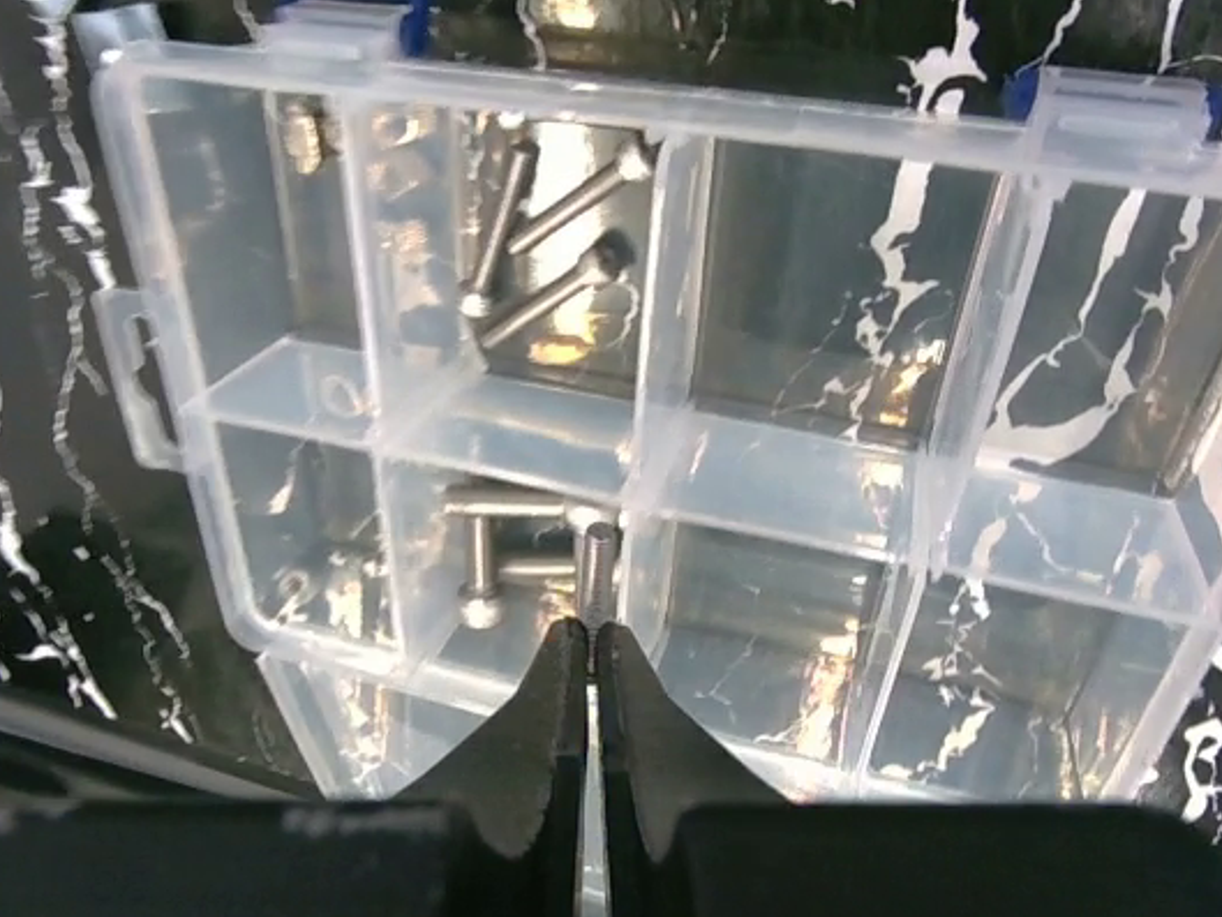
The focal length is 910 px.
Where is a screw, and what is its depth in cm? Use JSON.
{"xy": [631, 165], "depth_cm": 16.9}
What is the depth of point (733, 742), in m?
0.212
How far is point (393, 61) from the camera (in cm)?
14.2
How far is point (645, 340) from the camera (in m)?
0.178
